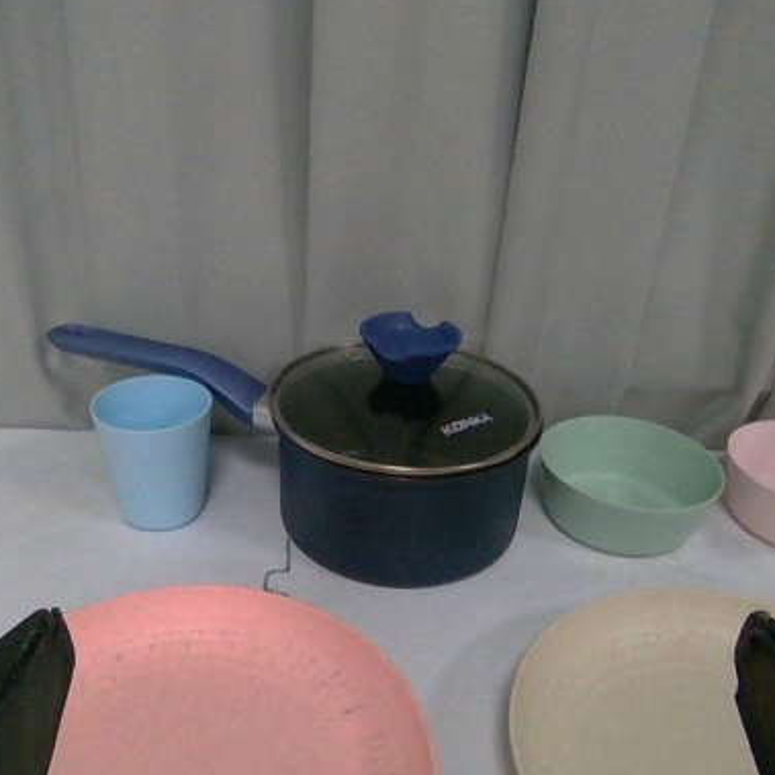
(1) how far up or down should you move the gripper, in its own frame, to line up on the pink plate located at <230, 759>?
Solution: 25.1 centimeters down
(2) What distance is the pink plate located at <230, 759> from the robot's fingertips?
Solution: About 31.3 centimeters
